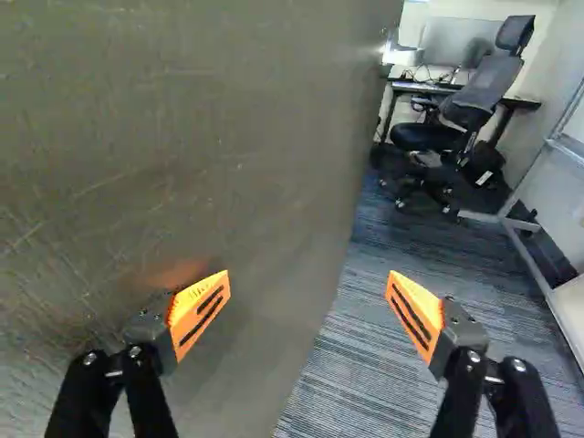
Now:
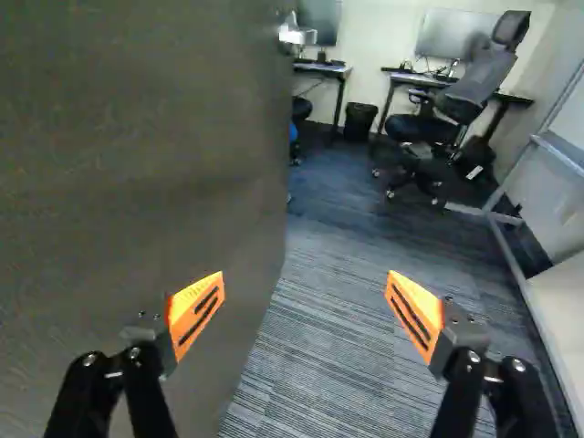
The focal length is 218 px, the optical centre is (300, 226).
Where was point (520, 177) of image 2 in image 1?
[533, 181]
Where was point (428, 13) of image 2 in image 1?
[428, 22]
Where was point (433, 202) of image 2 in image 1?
[445, 210]
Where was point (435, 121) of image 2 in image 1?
[442, 129]
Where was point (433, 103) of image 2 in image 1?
[439, 111]
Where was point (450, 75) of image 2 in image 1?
[452, 82]
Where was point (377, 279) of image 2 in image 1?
hidden
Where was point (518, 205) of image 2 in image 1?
[534, 210]
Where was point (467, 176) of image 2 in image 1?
[477, 182]
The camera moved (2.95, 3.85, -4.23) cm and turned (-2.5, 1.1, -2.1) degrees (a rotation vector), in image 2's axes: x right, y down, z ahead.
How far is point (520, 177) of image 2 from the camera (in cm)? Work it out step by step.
In image 1: (533, 181)
Lens distortion: too large to triangulate
Estimated depth: about 172.5 cm
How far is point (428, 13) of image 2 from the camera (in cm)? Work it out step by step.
In image 1: (428, 22)
Lens distortion: too large to triangulate
Estimated depth: about 191.2 cm
